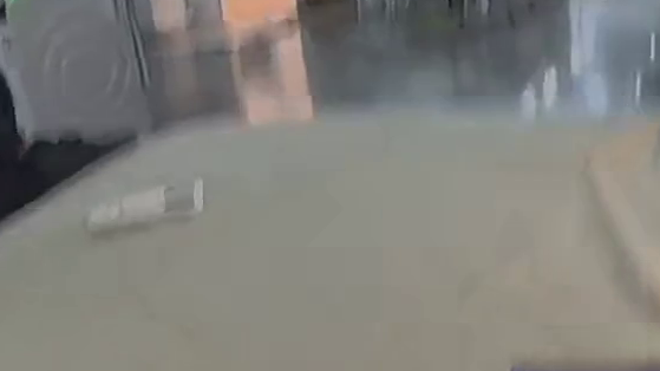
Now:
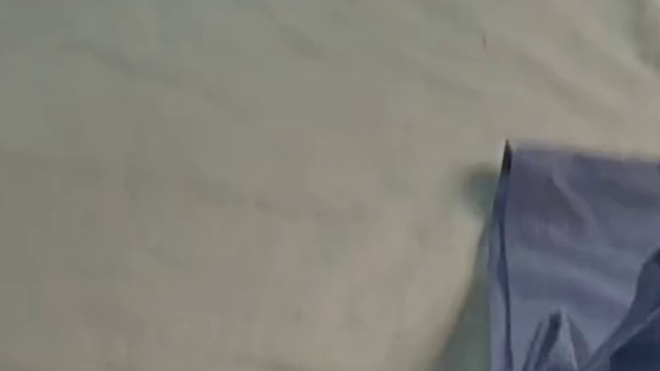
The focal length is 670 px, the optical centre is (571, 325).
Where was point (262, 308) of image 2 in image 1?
out of view
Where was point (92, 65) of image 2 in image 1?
[168, 322]
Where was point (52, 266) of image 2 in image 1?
out of view
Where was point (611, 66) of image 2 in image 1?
[595, 303]
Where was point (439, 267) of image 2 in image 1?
out of view
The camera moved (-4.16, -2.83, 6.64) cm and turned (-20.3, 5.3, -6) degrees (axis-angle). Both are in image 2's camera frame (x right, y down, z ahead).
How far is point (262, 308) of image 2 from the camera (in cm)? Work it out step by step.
In image 1: out of view, so can't triangulate
Depth by eye ≈ 26.9 cm
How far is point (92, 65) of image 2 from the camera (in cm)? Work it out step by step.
In image 1: (168, 322)
Lens distortion: too large to triangulate
Depth by eye ≈ 36.4 cm
